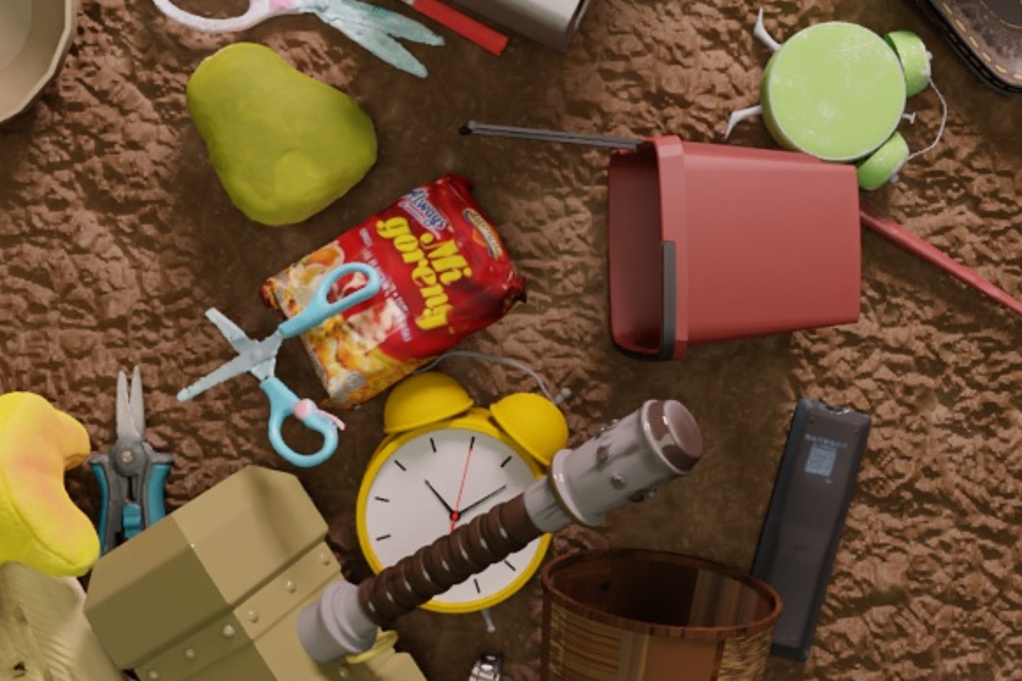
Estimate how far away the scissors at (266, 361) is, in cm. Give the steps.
Edges: (351, 262), (294, 466)
Actual span parallel to the image plane ~ 11.4 cm
Apparent span = sqrt((351 - 294)**2 + (466 - 262)**2) = 212 px
Focal length ~ 1610 px
Depth = focal length * actual span / apparent span = 1610 * 11.4 / 212 = 86.6 cm
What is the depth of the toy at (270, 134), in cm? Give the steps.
Edges: (226, 45), (325, 209)
Actual span parallel to the image plane ~ 10.7 cm
Apparent span = sqrt((325 - 226)**2 + (209 - 45)**2) = 192 px
Depth = focal length * actual span / apparent span = 1610 * 10.7 / 192 = 89.7 cm
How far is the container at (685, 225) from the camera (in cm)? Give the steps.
Edges: (467, 135), (834, 162)
Actual span parallel to the image plane ~ 19.9 cm
Apparent span = sqrt((834 - 467)**2 + (162 - 135)**2) = 368 px
Depth = focal length * actual span / apparent span = 1610 * 19.9 / 368 = 87.1 cm
